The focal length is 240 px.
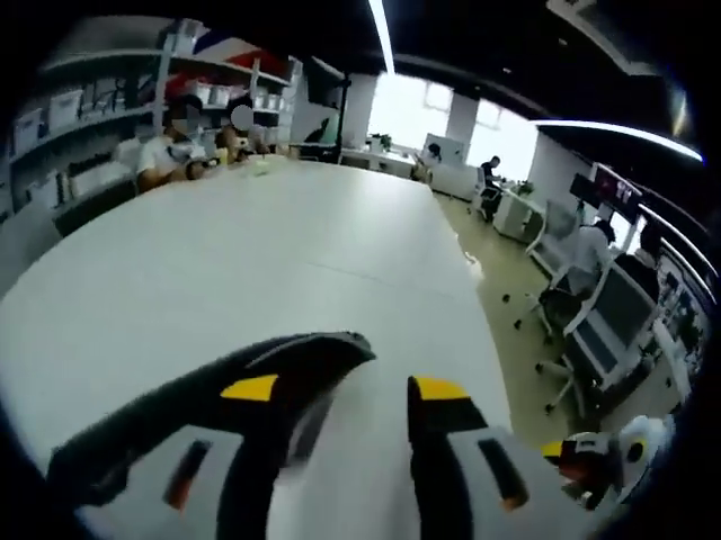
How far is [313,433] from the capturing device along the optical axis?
18.7 centimetres

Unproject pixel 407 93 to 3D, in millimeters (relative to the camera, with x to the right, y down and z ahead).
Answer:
(1288, -4121, 4328)

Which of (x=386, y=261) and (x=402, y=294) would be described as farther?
(x=386, y=261)

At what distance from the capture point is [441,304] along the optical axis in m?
0.390

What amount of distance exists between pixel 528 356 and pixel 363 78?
6086mm

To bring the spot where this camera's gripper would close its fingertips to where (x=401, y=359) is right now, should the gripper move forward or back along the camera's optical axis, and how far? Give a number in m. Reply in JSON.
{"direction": "forward", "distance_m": 0.159}

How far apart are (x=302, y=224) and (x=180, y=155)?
1034 millimetres

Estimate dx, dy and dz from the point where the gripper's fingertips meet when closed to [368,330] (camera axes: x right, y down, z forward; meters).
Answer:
(0.025, 0.034, 0.194)

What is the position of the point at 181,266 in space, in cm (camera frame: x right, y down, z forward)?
(-31.6, -0.6, 35.7)

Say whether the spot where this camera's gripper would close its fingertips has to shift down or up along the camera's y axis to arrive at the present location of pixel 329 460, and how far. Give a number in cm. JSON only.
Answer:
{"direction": "down", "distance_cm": 12.7}

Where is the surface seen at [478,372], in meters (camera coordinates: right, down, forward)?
(0.174, 0.144, 0.271)

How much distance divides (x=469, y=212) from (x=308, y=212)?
16.278ft

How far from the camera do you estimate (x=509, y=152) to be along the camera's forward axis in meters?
4.450

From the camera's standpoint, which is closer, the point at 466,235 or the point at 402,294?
the point at 402,294

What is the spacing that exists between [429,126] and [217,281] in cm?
588.9

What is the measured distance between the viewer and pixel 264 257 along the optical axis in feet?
1.394

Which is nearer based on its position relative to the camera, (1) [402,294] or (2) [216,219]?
(1) [402,294]

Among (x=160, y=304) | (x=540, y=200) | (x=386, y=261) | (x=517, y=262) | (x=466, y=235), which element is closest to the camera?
(x=160, y=304)

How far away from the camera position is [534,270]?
9.008ft

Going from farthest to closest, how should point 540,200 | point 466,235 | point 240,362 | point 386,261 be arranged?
point 540,200
point 466,235
point 386,261
point 240,362

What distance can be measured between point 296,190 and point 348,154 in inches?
91.32

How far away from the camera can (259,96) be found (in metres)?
2.567

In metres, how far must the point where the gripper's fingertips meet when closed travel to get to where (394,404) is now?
0.151

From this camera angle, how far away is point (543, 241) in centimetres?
148.9

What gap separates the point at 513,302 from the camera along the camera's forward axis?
196.6 centimetres

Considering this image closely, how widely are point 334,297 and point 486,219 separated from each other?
16.301ft

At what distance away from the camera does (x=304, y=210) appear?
2.115 ft
